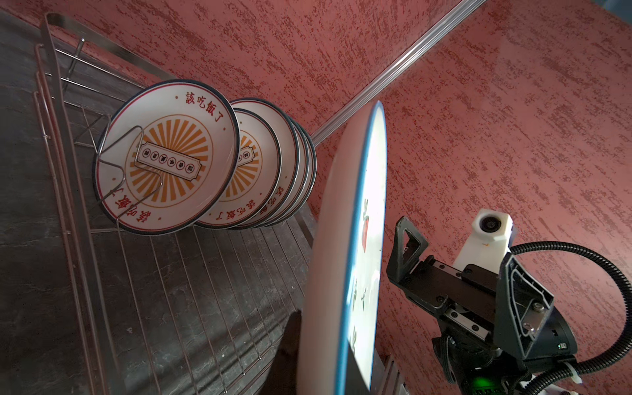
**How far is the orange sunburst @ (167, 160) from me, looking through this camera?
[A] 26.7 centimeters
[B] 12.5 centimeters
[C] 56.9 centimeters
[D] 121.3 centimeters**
[A] 26.7 centimeters

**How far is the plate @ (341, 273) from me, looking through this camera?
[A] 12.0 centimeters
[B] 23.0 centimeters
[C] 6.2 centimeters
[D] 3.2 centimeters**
[C] 6.2 centimeters

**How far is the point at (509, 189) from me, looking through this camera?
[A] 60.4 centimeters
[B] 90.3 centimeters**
[A] 60.4 centimeters

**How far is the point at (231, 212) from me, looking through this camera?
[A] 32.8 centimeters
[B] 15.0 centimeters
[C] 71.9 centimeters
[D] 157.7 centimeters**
[A] 32.8 centimeters

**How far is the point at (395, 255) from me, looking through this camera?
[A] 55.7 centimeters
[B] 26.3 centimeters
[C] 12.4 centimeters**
[B] 26.3 centimeters

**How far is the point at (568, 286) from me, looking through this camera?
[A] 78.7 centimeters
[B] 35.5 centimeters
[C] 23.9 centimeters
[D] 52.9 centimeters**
[D] 52.9 centimeters

